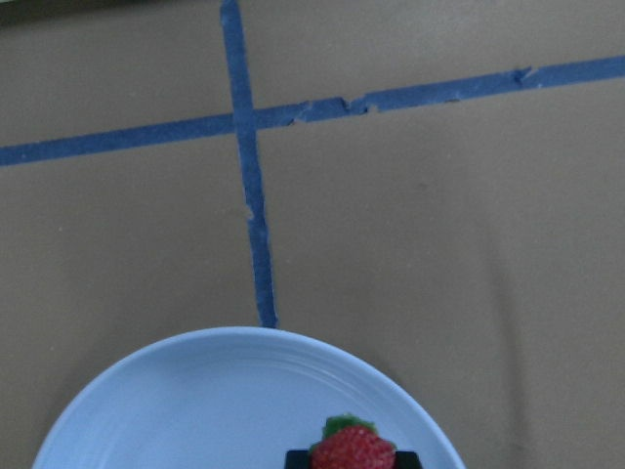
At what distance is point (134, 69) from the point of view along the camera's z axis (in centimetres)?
22.1

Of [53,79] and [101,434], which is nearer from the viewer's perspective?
[101,434]

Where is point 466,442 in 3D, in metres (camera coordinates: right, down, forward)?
(0.069, 0.094, 0.204)

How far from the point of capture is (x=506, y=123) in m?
0.21

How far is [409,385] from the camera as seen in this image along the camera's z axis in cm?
20.6

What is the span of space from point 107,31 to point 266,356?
17.5 centimetres

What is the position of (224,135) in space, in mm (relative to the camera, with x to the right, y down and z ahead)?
(-43, -47, 216)

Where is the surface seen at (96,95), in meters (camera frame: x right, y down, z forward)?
(-0.107, -0.068, 0.222)

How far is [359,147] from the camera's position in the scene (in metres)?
0.21

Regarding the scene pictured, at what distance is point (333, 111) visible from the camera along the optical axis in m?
0.21

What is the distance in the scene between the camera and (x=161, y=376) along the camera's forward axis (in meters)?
0.20

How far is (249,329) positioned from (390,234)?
0.08 metres

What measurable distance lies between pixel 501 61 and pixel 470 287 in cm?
10.5

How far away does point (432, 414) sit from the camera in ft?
0.67

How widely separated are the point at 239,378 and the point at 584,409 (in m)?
0.15

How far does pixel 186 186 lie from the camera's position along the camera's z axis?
0.714ft

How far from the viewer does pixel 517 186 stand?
0.20 meters

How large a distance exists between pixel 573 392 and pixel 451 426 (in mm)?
56

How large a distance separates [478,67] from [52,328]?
0.784 ft
